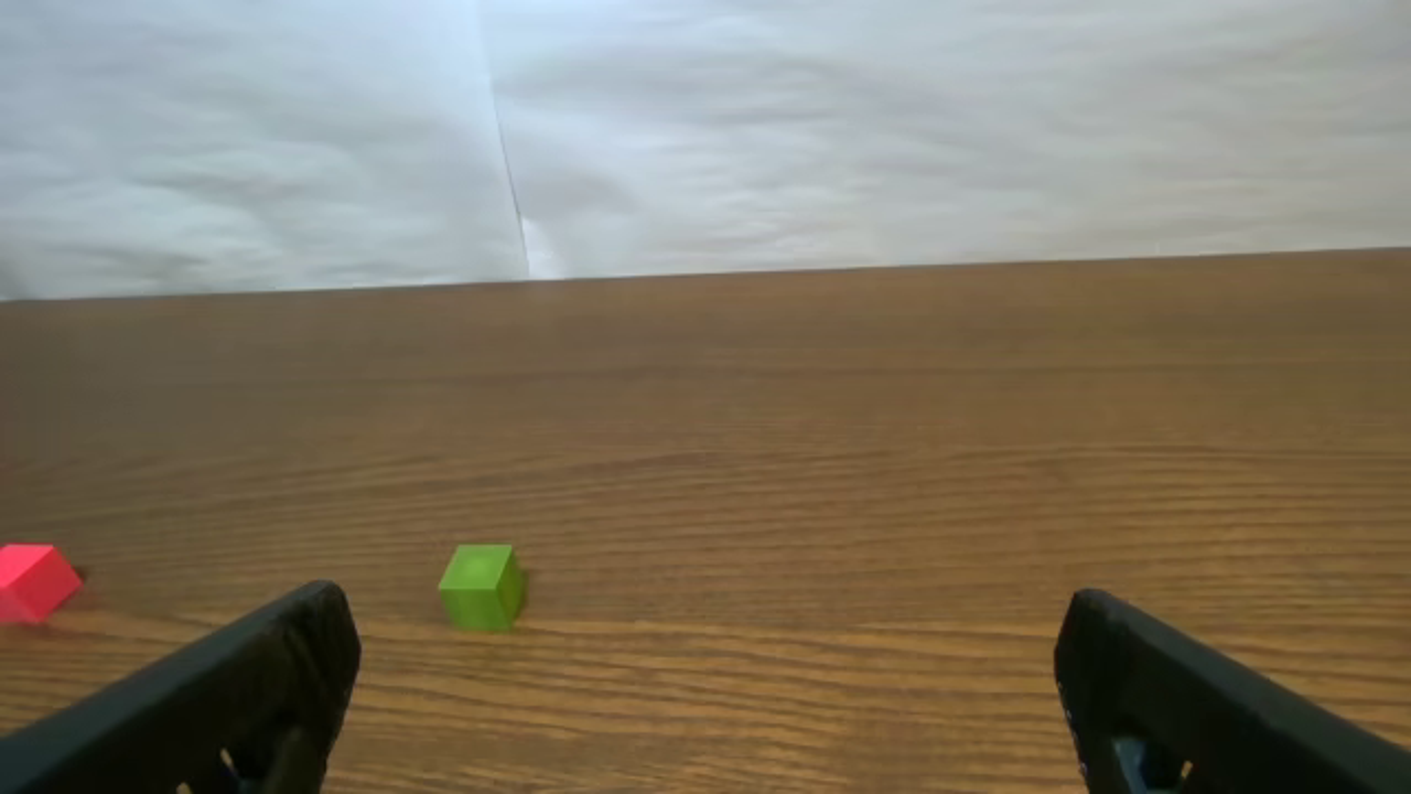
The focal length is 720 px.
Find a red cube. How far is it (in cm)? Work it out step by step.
Location: (40, 581)
Edge pixels: (40, 545), (40, 620)
Size in the image = 620 - 545 = 75 px
True size ≈ 3.6 cm
Distance from the camera = focal length · true size / size in the image = 720 · 3.6 / 75 = 34.6 cm
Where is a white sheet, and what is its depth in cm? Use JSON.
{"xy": [252, 140], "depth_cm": 61.1}
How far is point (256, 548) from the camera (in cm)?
37.7
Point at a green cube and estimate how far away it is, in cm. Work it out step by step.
Location: (481, 583)
Edge pixels: (439, 587), (523, 587)
Size in the image = 523 - 439 = 84 px
True size ≈ 3.6 cm
Distance from the camera = focal length · true size / size in the image = 720 · 3.6 / 84 = 30.9 cm
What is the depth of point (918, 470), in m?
0.391
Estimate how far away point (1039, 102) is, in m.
0.539
